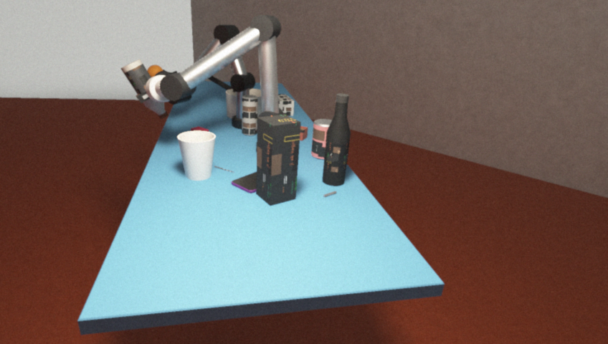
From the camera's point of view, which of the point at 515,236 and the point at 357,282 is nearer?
the point at 357,282

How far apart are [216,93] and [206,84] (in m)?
0.22

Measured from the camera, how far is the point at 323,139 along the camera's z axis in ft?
3.56

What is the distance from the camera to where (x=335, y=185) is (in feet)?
3.12

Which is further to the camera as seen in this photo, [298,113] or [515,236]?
[515,236]

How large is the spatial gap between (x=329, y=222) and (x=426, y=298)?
1.41 meters

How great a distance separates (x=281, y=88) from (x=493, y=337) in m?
1.65

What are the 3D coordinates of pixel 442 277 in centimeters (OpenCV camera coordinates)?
(79.3, 60.5, 209.7)

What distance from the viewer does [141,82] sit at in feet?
3.67

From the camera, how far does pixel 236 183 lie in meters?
0.91

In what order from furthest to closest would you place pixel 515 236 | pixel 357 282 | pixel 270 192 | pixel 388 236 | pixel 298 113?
pixel 515 236, pixel 298 113, pixel 270 192, pixel 388 236, pixel 357 282

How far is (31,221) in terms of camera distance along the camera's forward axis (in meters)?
2.33

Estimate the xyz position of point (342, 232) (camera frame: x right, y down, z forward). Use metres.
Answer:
(0.079, 0.124, 0.752)

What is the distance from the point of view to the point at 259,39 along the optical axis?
0.98 metres

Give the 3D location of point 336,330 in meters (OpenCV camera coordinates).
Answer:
(0.151, 0.733, 1.694)

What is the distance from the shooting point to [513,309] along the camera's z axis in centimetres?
190.2

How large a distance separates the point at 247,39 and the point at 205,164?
0.35 m

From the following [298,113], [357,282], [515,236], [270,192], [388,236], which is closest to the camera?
[357,282]

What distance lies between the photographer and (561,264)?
2.29 m

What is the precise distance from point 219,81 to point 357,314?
1273mm

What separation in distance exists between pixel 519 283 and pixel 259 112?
5.836ft

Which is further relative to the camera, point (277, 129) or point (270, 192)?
point (270, 192)

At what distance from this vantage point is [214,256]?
65.2cm
